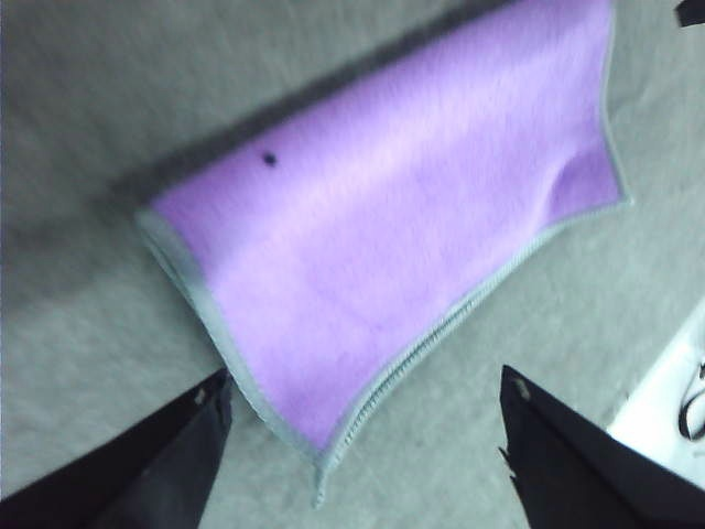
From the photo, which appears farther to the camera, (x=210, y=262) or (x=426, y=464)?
(x=426, y=464)

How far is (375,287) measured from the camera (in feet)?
0.678

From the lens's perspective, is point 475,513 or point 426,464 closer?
point 426,464

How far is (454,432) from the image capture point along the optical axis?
0.918 feet

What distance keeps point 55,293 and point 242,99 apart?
8.5 centimetres

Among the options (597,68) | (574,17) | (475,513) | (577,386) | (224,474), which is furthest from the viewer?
(577,386)

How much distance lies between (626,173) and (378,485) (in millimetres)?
251

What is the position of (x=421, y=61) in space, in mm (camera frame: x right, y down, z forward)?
(22, -80, 199)

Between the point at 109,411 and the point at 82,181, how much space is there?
7.6 centimetres

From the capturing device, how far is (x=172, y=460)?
3.50 inches

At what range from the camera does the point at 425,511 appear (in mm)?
278

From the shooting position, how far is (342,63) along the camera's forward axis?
0.191 m

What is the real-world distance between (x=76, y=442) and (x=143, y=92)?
0.114 metres

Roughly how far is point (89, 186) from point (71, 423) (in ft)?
0.249

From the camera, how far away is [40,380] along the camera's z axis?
0.153 m

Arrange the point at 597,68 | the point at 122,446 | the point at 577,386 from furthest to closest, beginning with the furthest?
the point at 577,386 → the point at 597,68 → the point at 122,446

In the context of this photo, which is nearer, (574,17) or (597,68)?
(574,17)

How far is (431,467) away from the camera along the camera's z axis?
274 mm

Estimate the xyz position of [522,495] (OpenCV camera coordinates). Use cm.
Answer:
(3.4, 5.1, 11.0)

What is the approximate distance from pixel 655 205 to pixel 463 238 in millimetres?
207

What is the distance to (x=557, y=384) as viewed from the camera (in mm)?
331

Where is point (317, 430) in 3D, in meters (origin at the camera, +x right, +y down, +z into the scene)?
(-0.019, 0.066, 0.197)

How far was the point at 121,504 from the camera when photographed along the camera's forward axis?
2.93 inches
